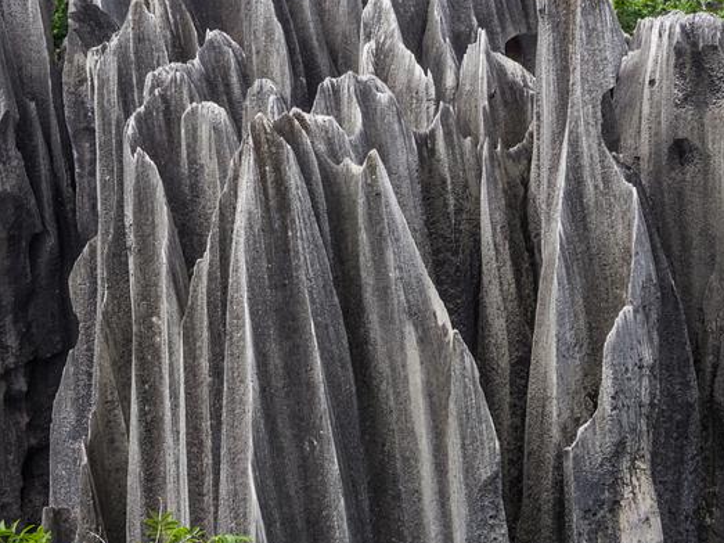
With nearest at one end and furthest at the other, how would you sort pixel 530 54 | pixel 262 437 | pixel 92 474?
pixel 262 437, pixel 92 474, pixel 530 54

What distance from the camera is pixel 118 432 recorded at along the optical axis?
11.4 metres

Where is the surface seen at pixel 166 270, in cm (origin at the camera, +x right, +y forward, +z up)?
(-160, 1058, 1)

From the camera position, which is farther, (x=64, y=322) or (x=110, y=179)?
(x=64, y=322)

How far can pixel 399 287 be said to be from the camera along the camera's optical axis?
9.99 m

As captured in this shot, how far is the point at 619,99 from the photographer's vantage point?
454 inches

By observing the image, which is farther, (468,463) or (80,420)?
(80,420)

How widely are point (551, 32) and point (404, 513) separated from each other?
4.15 metres

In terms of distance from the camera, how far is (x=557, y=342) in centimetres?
1030

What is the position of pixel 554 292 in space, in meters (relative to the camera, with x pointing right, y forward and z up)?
(1.54, 10.34, -0.17)

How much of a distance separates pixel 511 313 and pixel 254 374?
2510 mm

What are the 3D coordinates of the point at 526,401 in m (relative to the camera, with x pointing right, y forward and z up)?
(1.36, 10.79, -1.06)

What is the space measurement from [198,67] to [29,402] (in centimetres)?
473

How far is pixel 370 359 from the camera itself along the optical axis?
33.2ft

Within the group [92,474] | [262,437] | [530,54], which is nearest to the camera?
[262,437]

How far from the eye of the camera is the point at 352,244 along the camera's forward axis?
1023 centimetres

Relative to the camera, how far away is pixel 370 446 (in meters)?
10.1

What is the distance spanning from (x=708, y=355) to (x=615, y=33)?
9.30 feet

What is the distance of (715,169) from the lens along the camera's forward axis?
10.9 meters

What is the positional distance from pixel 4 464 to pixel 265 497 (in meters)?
6.19

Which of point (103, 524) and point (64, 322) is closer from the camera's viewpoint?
point (103, 524)

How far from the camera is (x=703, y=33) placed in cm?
1087

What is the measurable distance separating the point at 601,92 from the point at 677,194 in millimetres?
1169
